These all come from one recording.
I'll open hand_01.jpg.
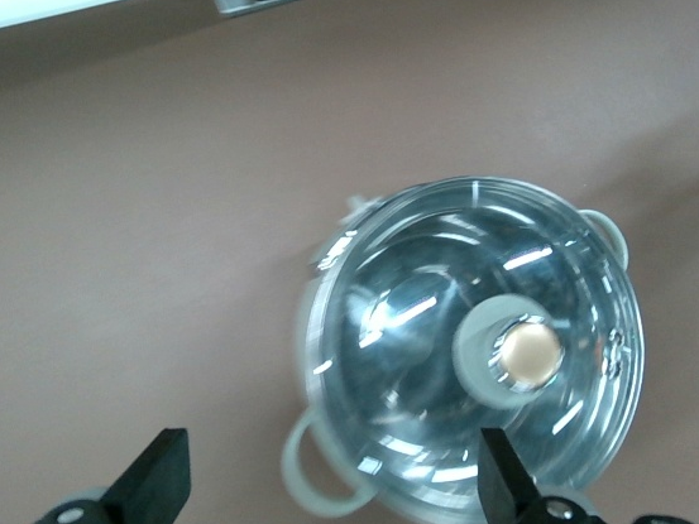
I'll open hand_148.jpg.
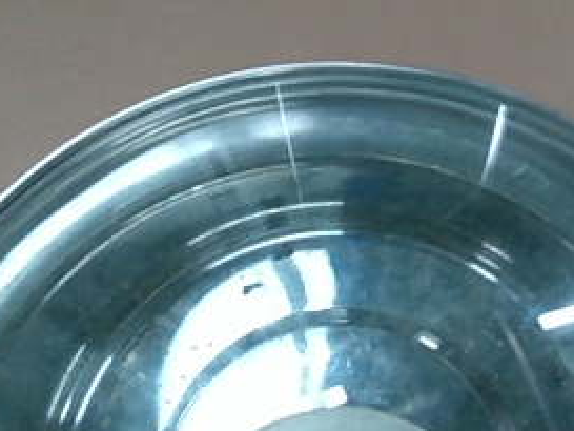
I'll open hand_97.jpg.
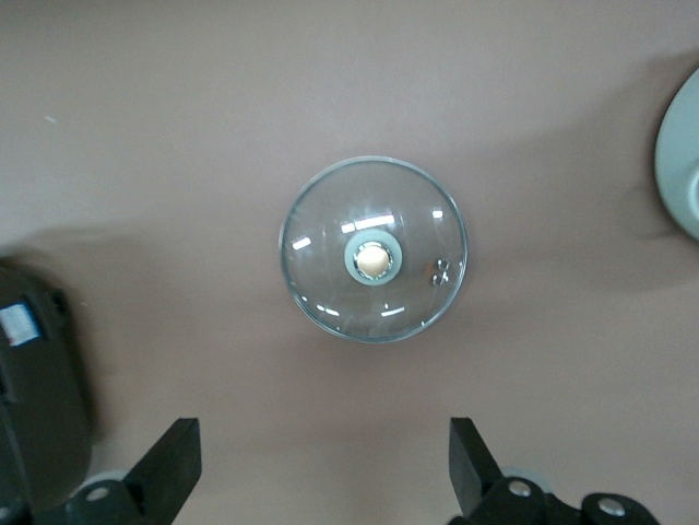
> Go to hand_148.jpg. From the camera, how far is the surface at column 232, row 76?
Roughly 185 millimeters.
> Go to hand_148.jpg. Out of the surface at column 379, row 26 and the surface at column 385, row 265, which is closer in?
Should be the surface at column 385, row 265.
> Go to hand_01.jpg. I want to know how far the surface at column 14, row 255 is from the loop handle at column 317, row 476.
They're about 322 millimeters apart.
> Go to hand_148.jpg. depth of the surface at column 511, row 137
Maybe 180 millimeters.
